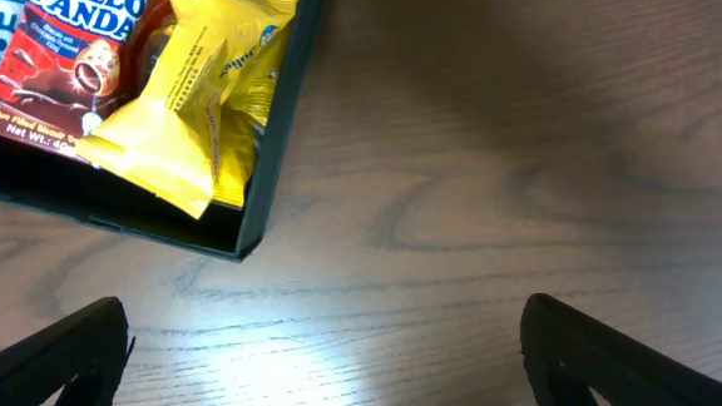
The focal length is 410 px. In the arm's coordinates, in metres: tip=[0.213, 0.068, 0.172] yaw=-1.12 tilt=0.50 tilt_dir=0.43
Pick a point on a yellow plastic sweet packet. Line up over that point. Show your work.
Yellow plastic sweet packet: pixel (154, 143)
Spot straight below the gripper: (316, 248)
Error right in the image ≈ -0.074 m
Error up in the image ≈ 0.057 m
Image right, in the arm's axes = (cos(yaw), sin(yaw)) = (cos(-1.12), sin(-1.12)) = (0.436, -0.900)
Image up, in the arm's axes = (-sin(yaw), cos(yaw)) = (0.900, 0.436)
Move = error right × image right + error up × image up = -0.074 × (0.436, -0.900) + 0.057 × (0.900, 0.436) = (0.019, 0.091) m
Target = tip + move = (0.213, 0.068) + (0.019, 0.091) = (0.232, 0.159) m
Distance to move = √(0.019² + 0.091²) = 0.093 m
Lined up already (within 0.02 m)? 0.093 ≥ 0.02, so no
